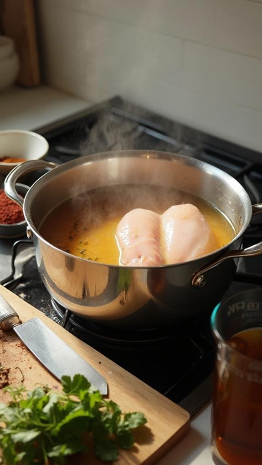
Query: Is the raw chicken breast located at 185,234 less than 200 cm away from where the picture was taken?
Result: yes
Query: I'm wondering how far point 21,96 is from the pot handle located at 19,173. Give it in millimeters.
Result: approx 508 mm
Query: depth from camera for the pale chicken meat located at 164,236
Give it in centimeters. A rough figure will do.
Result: About 96 cm.
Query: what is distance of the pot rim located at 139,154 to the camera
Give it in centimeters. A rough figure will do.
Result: About 103 cm.
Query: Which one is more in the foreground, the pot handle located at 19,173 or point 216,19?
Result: The pot handle located at 19,173, it seems.
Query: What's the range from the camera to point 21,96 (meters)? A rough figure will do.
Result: The depth is 1.44 m.
